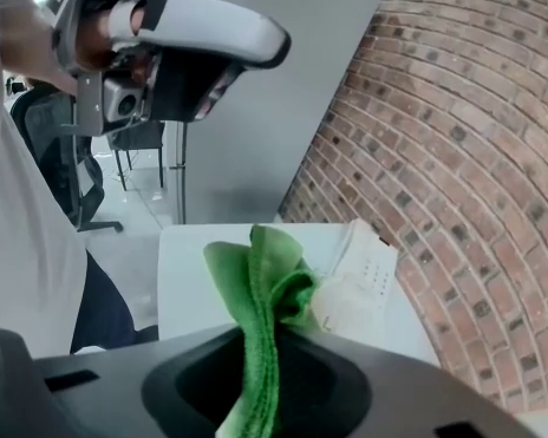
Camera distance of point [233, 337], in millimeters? roughly 83 millimeters
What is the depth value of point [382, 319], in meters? roughly 0.329 meters
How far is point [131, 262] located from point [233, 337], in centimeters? roughly 119.3 centimeters
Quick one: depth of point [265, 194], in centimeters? roughly 87.2 centimeters
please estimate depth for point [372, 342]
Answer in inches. roughly 11.9 inches
